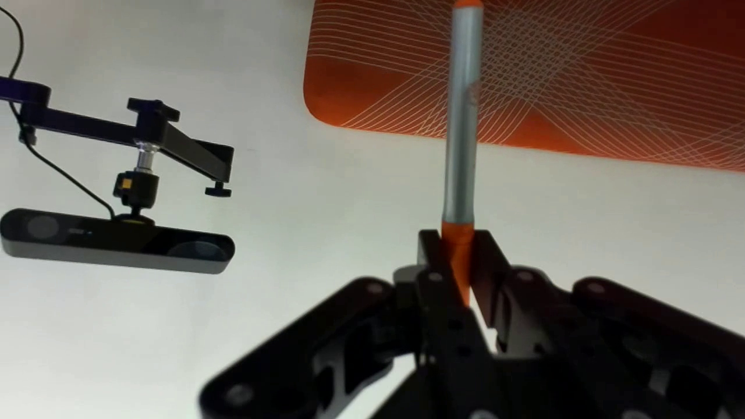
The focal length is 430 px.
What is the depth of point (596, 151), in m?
0.906
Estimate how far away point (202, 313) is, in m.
1.001
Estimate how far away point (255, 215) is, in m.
1.015
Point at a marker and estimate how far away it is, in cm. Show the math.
Pixel: (462, 151)
Edge pixels: (446, 152), (475, 153)
Apparent span = √((475 - 446)² + (153 - 152)²) = 29 px
Real span ≈ 1.1 cm
Depth = focal length × real span / apparent span = 430 × 1.1 / 29 = 16.3 cm
